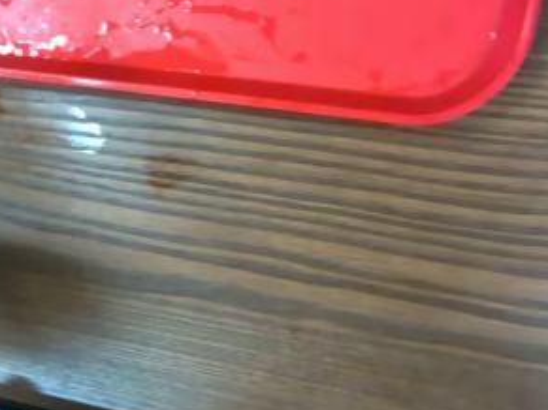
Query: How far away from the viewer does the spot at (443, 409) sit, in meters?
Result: 0.323 m
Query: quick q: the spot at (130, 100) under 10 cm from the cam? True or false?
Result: False
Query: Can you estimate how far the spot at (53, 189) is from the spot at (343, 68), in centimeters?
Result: 17.4 cm
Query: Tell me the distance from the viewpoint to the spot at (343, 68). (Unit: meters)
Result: 0.319 m
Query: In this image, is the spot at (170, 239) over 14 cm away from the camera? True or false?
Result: True
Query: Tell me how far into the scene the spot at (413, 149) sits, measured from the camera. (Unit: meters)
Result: 0.320 m
